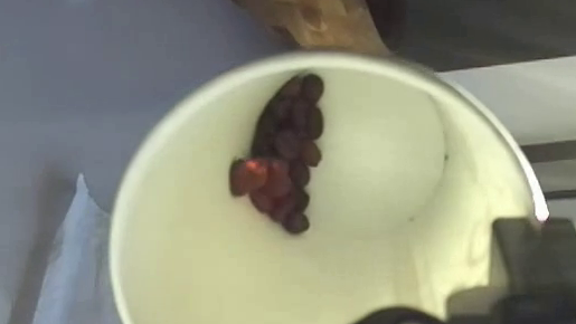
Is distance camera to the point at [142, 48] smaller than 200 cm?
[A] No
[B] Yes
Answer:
[B] Yes
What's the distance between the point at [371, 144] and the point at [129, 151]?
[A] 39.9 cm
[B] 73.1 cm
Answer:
[A] 39.9 cm
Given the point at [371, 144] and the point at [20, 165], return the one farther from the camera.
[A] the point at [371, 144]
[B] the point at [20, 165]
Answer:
[B] the point at [20, 165]
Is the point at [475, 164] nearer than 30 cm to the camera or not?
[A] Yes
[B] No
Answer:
[A] Yes
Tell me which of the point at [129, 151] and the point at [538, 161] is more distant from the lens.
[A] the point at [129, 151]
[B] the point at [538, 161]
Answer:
[B] the point at [538, 161]
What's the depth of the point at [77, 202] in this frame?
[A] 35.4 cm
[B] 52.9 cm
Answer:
[B] 52.9 cm
